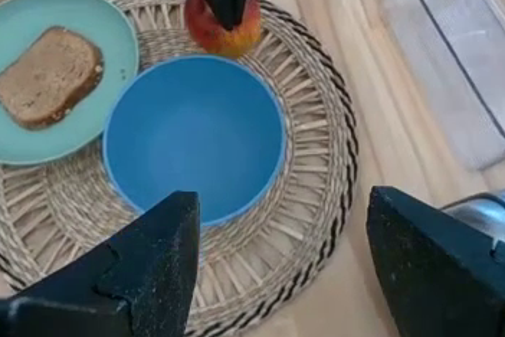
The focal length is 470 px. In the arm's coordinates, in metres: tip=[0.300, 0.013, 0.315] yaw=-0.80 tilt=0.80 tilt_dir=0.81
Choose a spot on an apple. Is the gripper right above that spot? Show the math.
Apple: pixel (245, 36)
Going straight down, the gripper lands at: (272, 300)
Error right in the picture ≈ -0.021 m
Error up in the picture ≈ 0.224 m
Picture right, in the arm's axes = (cos(yaw), sin(yaw)) = (cos(-0.80), sin(-0.80)) = (0.697, -0.717)
Picture up, in the arm's axes = (-sin(yaw), cos(yaw)) = (0.717, 0.697)
Move = error right × picture right + error up × picture up = -0.021 × (0.697, -0.717) + 0.224 × (0.717, 0.697) = (0.146, 0.171) m
Goal = tip + move = (0.300, 0.013) + (0.146, 0.171) = (0.446, 0.184) m
Length of the move = √(0.146² + 0.171²) = 0.225 m
Lined up (within 0.02 m)? 0.225 ≥ 0.02, so no
